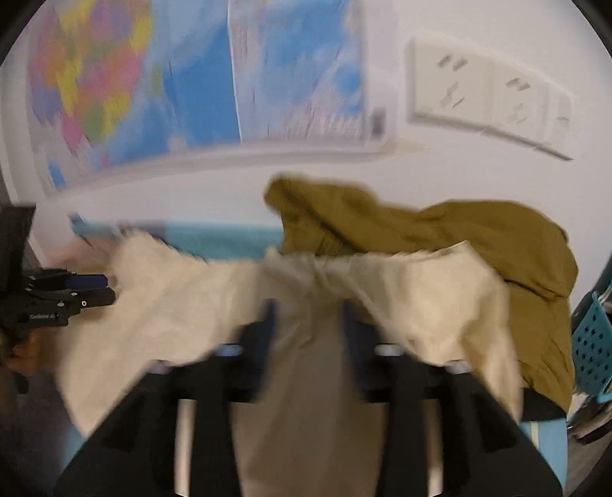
How far is the surface at (150, 102) from me, looking through this camera?
1) 12.7 centimetres 2) 22.5 centimetres
-> 2)
Give me the range from the camera to the surface at (183, 247).
1) 19.0 centimetres 2) 33.5 centimetres
-> 2)
Which is at less depth: the surface at (209, 146) or the surface at (438, 110)?
1) the surface at (209, 146) 2) the surface at (438, 110)
-> 2)
Is it the case that the surface at (487, 147) is closer to the camera than the surface at (384, 386)?
1) No 2) Yes
-> 1)
How far does the surface at (148, 163) lie from the point of view of this shot?
1) 28.8 centimetres 2) 138.7 centimetres 3) 63.2 centimetres
-> 1)
